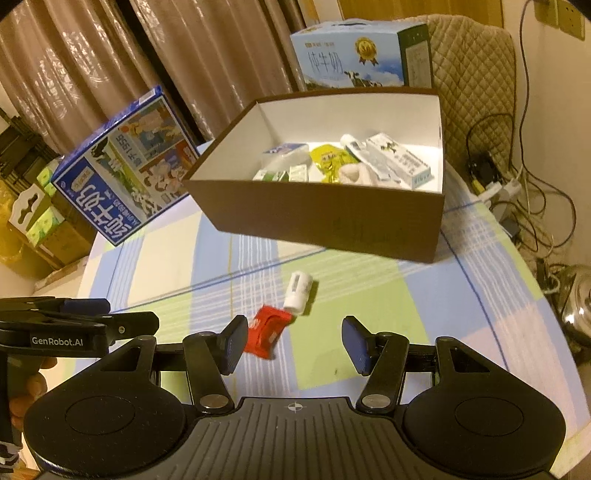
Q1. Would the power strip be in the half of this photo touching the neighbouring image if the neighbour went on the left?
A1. No.

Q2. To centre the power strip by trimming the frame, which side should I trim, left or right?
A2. Left.

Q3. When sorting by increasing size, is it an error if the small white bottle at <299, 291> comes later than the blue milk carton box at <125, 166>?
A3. Yes.

